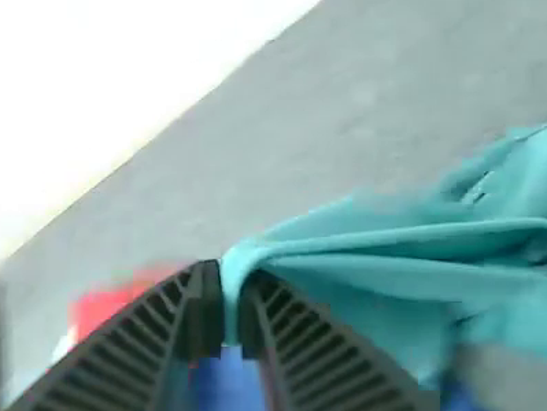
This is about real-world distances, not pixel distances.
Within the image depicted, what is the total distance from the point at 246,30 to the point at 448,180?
0.767ft

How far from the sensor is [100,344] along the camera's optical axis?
0.339ft

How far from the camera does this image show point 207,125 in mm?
549

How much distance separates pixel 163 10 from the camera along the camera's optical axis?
487 millimetres

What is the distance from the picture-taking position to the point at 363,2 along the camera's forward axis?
0.486 m

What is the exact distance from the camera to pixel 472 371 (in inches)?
13.61

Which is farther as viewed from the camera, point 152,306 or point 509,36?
point 509,36

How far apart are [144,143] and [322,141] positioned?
0.213m

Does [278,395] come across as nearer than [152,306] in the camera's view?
Yes

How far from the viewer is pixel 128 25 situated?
0.489 m

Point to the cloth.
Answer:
[484, 252]

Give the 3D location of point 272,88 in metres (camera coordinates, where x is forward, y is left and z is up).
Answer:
(0.516, 0.001, 0.099)

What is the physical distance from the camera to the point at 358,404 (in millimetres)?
91

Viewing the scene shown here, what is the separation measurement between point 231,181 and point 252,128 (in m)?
0.049

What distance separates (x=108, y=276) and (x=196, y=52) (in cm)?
21.5

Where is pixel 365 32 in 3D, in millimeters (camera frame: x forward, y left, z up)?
(474, -71, 134)

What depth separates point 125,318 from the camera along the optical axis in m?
0.111

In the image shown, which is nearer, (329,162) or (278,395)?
(278,395)
